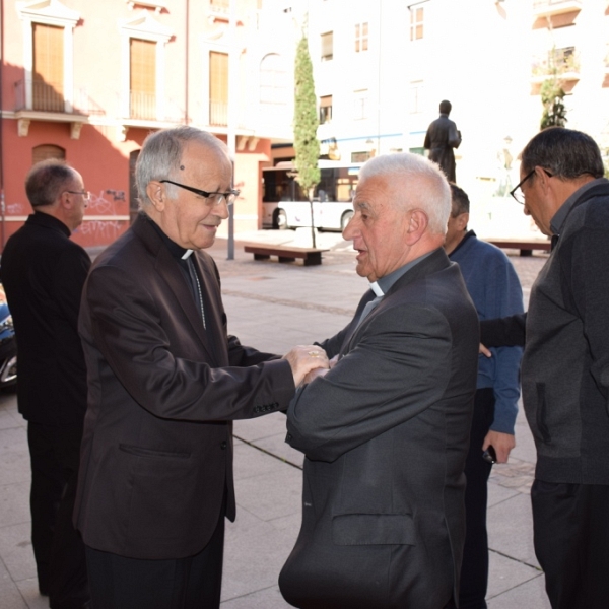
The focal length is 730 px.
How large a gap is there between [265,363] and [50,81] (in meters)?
24.3

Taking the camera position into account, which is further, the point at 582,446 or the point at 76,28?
the point at 76,28

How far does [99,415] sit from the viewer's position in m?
2.11

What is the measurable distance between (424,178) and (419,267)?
0.24 meters

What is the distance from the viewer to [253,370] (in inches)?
81.0

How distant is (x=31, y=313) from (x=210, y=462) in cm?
152

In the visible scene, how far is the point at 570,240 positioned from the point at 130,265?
1.32 meters

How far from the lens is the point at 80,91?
2442cm

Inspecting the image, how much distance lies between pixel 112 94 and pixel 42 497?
23847mm

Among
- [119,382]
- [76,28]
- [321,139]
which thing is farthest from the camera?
[321,139]

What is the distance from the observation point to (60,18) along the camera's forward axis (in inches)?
925

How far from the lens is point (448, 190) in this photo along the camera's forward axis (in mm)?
2006

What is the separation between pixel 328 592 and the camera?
184cm

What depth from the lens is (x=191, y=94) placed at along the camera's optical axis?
1062 inches

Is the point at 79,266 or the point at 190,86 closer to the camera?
the point at 79,266

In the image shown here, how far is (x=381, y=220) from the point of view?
78.4 inches

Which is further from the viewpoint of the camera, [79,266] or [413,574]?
[79,266]

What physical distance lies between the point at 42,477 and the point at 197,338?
1.71 metres

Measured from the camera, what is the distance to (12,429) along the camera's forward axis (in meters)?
5.90

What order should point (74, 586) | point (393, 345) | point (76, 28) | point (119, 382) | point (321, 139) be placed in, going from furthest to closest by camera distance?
point (321, 139) → point (76, 28) → point (74, 586) → point (119, 382) → point (393, 345)

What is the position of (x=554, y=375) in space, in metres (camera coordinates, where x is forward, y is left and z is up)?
(2.31, -0.80, -0.22)

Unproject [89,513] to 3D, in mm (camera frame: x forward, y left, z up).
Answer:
(2090, 619, -601)

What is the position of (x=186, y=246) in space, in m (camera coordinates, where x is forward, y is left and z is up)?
(2.23, 0.36, 0.18)
